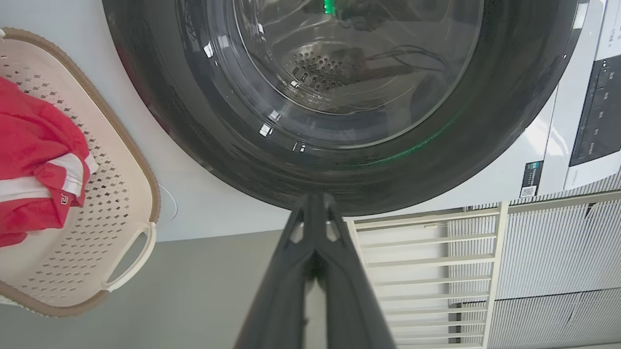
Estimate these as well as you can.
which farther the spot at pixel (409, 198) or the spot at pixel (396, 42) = the spot at pixel (409, 198)
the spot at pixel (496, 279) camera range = 68.2 inches
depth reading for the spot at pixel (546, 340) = 81.8 inches
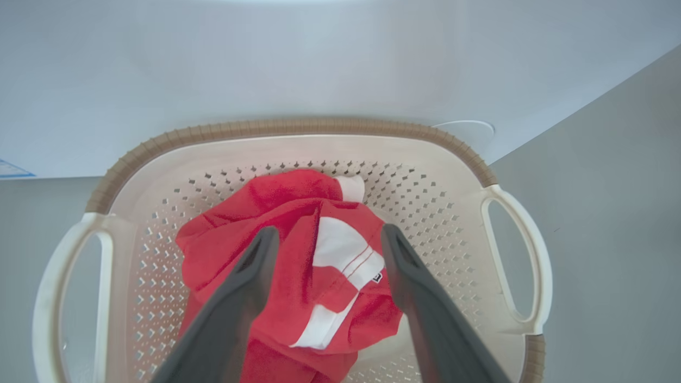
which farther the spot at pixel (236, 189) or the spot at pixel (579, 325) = the spot at pixel (579, 325)
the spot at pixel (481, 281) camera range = 9.7 inches
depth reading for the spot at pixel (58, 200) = 11.0 inches
